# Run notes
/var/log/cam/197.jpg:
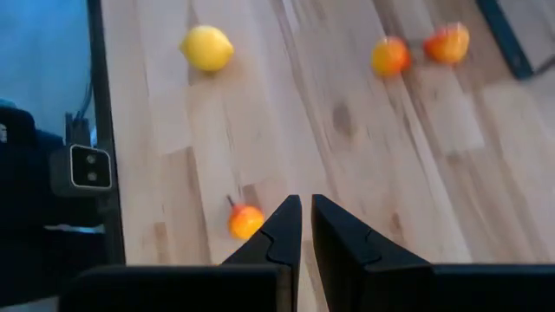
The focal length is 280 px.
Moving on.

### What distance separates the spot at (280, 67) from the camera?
0.293 m

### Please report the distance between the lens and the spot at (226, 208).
0.275 m

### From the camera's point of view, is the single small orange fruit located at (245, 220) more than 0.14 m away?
yes

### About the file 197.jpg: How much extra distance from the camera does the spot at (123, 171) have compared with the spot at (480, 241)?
0.084 m

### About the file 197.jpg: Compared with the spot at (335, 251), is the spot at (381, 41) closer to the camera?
no

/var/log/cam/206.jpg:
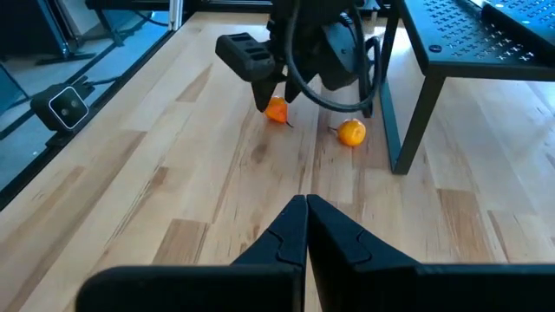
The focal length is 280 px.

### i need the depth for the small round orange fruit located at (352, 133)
0.327 m

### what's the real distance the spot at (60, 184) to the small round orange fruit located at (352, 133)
0.334 m

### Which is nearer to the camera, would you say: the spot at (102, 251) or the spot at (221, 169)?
the spot at (102, 251)

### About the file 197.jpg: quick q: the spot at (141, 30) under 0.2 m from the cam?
no

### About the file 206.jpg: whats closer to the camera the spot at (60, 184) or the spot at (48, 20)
the spot at (60, 184)

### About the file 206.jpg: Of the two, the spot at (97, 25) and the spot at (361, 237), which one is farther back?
the spot at (97, 25)

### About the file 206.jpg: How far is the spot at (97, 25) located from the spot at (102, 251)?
3.285 m

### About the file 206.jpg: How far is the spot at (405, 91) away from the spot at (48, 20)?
2.838 m

